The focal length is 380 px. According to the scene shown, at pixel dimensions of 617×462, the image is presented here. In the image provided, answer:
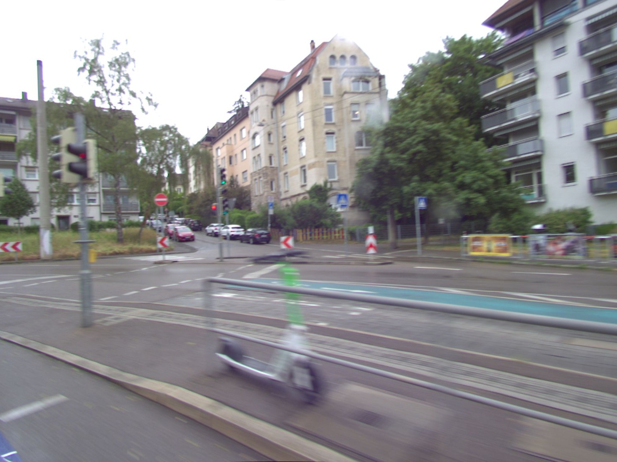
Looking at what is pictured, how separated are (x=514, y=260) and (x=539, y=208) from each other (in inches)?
635

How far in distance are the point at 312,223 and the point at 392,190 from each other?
1370cm

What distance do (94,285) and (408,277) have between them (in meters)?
9.43

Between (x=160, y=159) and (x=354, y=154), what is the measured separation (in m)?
21.8

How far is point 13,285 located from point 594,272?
18227 mm

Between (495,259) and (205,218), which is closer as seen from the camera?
(495,259)

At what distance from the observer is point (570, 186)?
28.0 m

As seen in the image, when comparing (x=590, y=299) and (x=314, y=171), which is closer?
(x=590, y=299)

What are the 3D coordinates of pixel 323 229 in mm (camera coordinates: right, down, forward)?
(1642, -186, 43133)

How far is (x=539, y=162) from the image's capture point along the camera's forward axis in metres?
29.7

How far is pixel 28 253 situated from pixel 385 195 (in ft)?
71.7

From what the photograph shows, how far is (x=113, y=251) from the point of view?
25.7m

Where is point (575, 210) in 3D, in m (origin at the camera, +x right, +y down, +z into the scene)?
(16.67, -1.27, 25.35)

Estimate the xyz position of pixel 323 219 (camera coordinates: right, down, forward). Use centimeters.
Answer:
(137, -105, 3628)

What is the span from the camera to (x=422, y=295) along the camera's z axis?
29.1 feet

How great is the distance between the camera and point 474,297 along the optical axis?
856cm

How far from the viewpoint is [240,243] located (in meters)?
37.6

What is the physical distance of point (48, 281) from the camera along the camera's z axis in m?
12.1

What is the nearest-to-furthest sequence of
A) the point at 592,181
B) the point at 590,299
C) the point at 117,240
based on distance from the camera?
1. the point at 590,299
2. the point at 592,181
3. the point at 117,240

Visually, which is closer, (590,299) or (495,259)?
(590,299)

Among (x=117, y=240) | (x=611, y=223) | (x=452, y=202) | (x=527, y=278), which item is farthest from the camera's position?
(x=117, y=240)

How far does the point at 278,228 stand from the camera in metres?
39.9

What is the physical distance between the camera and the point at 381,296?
9.01 m
